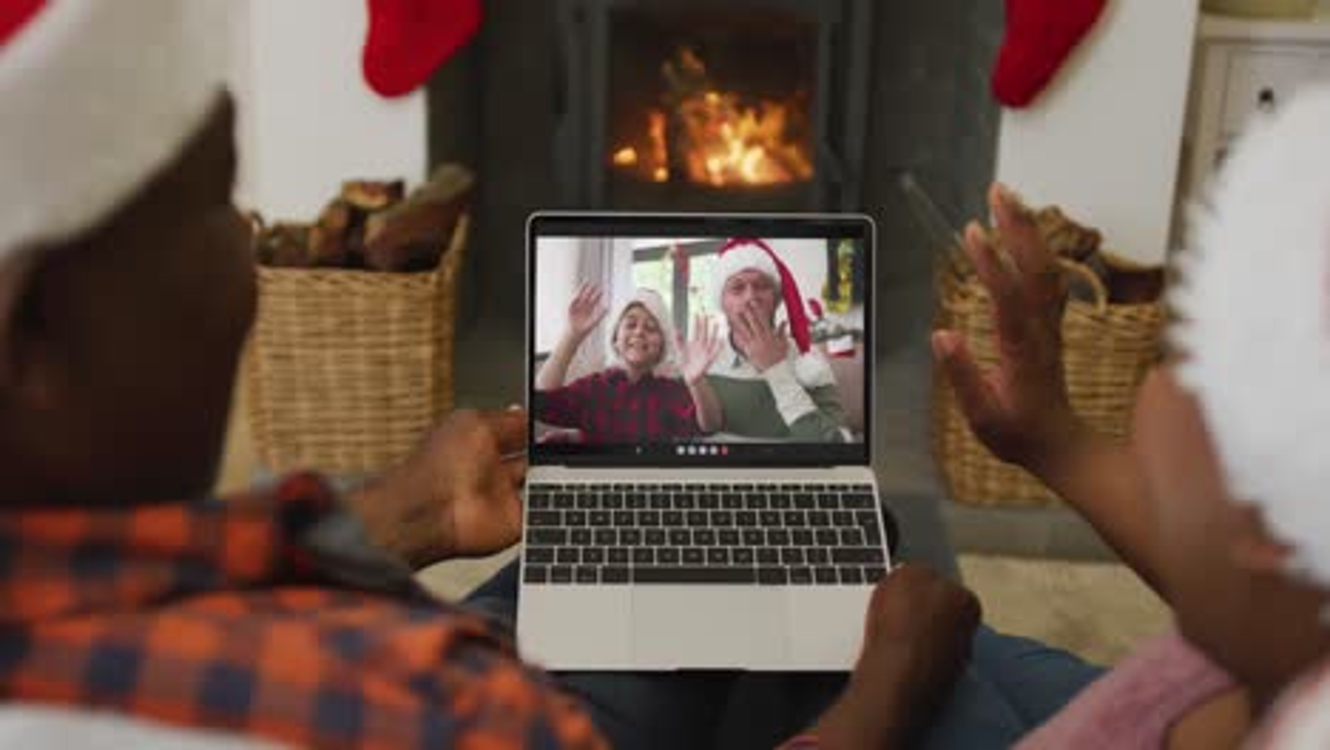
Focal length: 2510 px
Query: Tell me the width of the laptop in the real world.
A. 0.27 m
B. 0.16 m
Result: A. 0.27 m
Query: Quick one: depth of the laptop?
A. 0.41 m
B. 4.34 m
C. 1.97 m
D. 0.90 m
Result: C. 1.97 m
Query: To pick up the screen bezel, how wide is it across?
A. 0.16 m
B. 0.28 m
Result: B. 0.28 m
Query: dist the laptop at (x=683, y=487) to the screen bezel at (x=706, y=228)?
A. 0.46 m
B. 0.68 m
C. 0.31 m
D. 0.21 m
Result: D. 0.21 m
